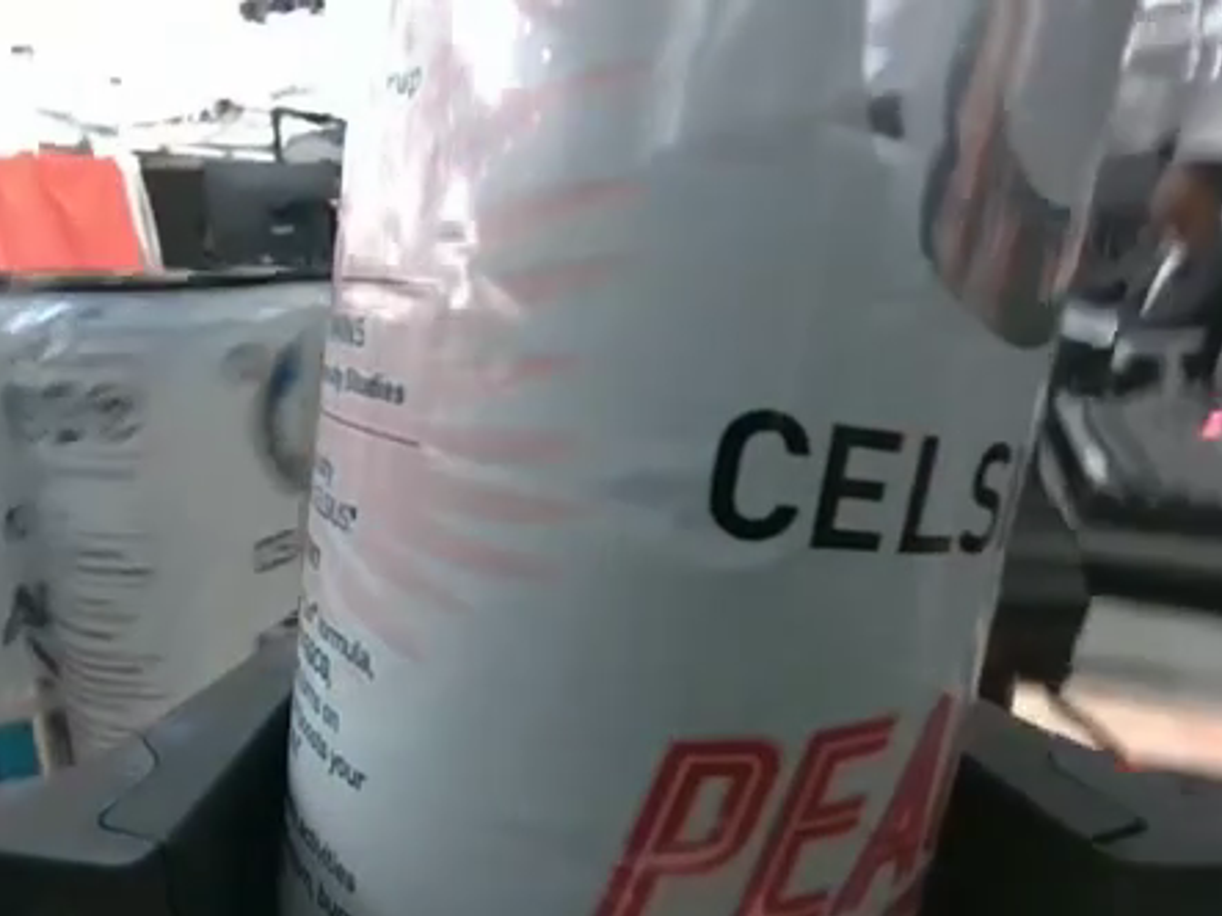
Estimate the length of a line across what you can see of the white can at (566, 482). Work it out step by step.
Actual span ≈ 4.9 cm
Opposite edges: (319, 458), (1005, 526)
Span in the image = √((1005 − 319)² + (526 − 458)²) = 689 px
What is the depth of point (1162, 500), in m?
0.750
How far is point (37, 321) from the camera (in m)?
0.165
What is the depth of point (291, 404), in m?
0.179
